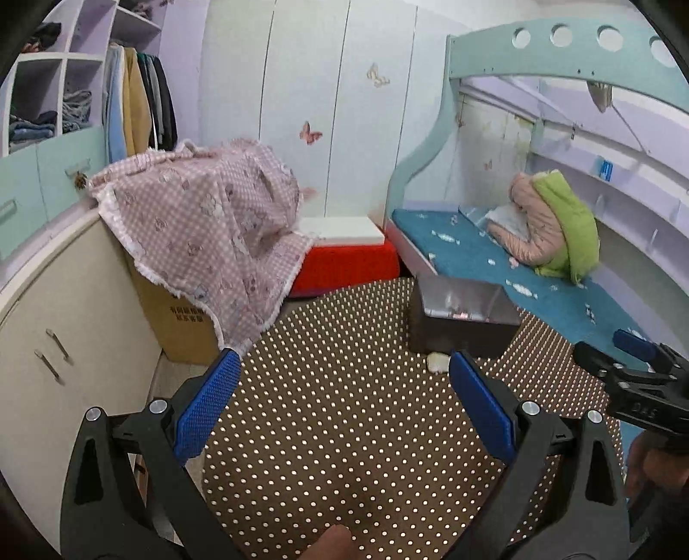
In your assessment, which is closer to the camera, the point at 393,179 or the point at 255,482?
the point at 255,482

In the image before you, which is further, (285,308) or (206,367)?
(285,308)

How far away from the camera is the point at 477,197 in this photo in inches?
66.15

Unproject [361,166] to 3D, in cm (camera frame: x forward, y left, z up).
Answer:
(144.1, -9.9, 64.4)

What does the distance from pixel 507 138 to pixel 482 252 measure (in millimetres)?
995

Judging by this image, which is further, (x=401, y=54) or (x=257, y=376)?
(x=401, y=54)

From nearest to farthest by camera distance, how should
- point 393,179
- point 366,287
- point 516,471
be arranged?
1. point 516,471
2. point 366,287
3. point 393,179

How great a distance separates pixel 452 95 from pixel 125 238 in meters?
1.78

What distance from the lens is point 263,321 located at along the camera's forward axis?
0.94m

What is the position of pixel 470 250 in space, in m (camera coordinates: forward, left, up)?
(1.253, -0.647, 0.137)

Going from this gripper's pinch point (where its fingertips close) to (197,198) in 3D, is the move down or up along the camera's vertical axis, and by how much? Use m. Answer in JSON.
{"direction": "up", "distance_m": 0.257}

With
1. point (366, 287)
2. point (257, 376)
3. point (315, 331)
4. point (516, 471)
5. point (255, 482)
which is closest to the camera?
point (516, 471)

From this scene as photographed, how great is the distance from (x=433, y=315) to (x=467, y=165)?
5.392 feet

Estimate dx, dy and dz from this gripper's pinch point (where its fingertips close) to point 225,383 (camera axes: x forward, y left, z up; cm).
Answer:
(-3.6, 4.9, -0.9)

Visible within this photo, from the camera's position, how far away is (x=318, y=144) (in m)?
1.32

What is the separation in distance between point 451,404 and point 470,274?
3.005 ft

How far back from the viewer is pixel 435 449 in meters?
0.22

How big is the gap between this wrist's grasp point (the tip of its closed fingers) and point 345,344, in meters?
0.21

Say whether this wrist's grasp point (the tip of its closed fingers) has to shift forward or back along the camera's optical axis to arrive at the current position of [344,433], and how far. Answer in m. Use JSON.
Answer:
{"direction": "forward", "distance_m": 0.099}

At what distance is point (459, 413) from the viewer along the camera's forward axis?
0.25m

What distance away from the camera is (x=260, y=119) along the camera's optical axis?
1172 mm

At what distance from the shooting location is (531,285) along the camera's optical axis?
1.03 meters

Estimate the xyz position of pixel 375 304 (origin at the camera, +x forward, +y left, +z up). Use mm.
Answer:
(410, -48, -42)

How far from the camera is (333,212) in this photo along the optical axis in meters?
1.57

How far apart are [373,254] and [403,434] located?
3.841 ft

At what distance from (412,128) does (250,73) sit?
38.18 inches

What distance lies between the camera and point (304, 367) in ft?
0.97
